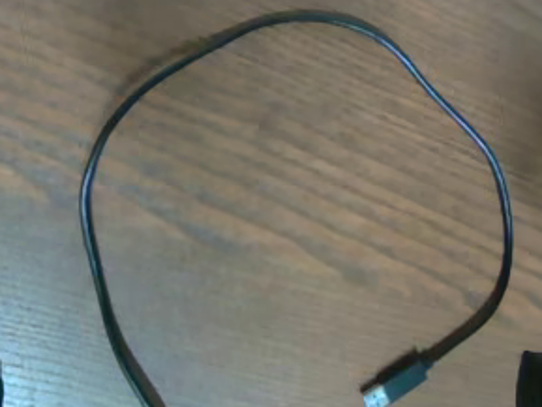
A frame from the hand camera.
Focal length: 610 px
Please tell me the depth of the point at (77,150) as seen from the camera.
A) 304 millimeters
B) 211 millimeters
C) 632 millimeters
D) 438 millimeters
A) 304 millimeters
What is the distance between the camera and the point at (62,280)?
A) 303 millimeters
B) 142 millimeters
A) 303 millimeters
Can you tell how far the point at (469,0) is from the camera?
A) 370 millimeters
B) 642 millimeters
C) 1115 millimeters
A) 370 millimeters
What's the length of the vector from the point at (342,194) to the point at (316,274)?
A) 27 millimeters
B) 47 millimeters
B) 47 millimeters
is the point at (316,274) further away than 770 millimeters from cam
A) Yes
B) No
B) No
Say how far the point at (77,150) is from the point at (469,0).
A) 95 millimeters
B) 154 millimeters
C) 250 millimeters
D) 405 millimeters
C) 250 millimeters
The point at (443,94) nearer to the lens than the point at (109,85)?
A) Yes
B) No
B) No
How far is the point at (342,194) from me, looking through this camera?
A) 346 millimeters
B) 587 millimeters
A) 346 millimeters
